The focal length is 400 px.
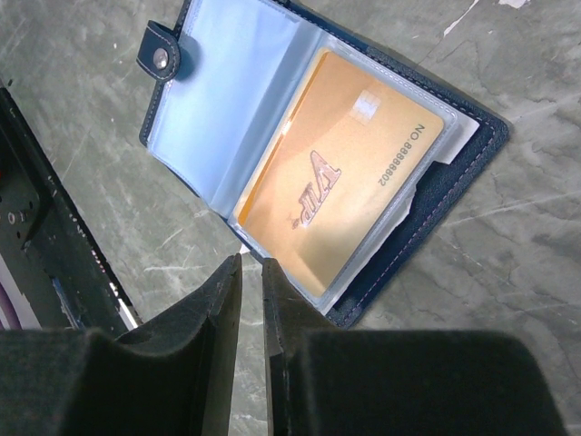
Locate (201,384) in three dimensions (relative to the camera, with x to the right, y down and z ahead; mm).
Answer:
(-14, 27, 62)

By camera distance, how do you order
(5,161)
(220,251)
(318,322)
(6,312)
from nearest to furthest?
1. (318,322)
2. (220,251)
3. (5,161)
4. (6,312)

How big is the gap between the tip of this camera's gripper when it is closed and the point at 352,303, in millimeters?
50

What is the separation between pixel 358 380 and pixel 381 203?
12.2 centimetres

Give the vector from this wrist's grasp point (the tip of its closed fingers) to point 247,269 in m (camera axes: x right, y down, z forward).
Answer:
(-0.007, 0.009, 0.055)

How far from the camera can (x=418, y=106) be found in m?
0.137

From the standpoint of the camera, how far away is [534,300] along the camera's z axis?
138 millimetres

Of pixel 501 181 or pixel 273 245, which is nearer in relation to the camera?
pixel 501 181

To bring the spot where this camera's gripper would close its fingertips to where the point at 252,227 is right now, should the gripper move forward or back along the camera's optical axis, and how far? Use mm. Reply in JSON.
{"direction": "forward", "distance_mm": 34}

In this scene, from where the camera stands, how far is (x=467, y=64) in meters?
0.138

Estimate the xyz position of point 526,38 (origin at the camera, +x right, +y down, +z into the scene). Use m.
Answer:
(0.074, -0.057, 0.128)

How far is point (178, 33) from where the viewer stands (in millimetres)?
196

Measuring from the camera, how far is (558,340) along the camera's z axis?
0.446 feet

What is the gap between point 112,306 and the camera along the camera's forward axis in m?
0.275

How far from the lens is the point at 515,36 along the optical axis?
0.424 feet

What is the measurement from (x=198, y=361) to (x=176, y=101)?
0.524 feet

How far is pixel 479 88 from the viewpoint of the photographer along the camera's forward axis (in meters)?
0.137

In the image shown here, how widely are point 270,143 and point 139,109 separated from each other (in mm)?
106

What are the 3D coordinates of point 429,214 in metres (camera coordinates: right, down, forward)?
(0.051, -0.001, 0.148)

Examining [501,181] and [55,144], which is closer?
[501,181]

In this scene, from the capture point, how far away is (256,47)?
0.166m

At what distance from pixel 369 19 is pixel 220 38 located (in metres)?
0.066

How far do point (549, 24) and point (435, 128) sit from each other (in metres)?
0.044

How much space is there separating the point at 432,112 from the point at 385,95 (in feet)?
0.058

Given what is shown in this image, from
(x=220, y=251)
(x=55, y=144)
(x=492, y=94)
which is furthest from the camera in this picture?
(x=55, y=144)

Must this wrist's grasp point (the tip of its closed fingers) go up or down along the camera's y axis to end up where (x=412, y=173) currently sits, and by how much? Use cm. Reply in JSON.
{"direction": "up", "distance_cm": 3.3}
